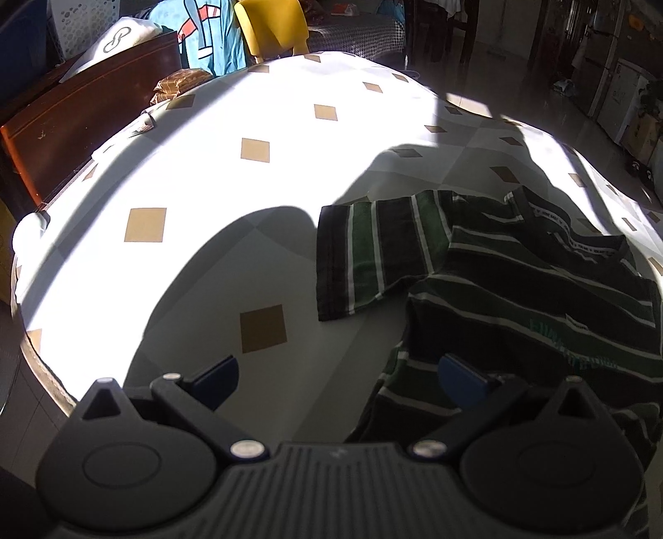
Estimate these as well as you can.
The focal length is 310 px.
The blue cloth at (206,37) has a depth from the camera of 469 millimeters.
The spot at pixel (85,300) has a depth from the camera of 233 millimeters.
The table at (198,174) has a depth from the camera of 342 millimeters.
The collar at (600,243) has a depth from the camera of 312 millimeters.
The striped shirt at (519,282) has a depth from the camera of 267 millimeters.
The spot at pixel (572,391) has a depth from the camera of 76 millimeters.
